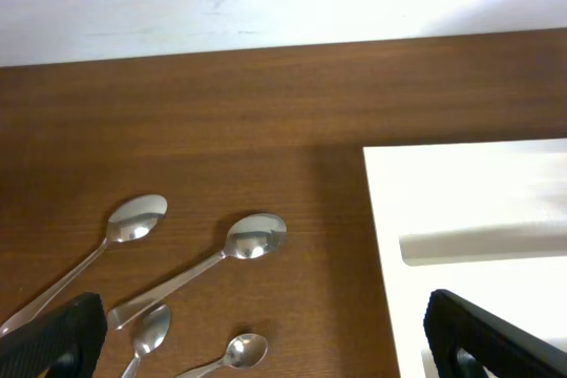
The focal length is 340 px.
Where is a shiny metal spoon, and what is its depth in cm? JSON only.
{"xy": [151, 334], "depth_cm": 30.3}
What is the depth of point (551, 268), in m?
0.288
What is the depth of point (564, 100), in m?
0.406
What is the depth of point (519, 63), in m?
0.429
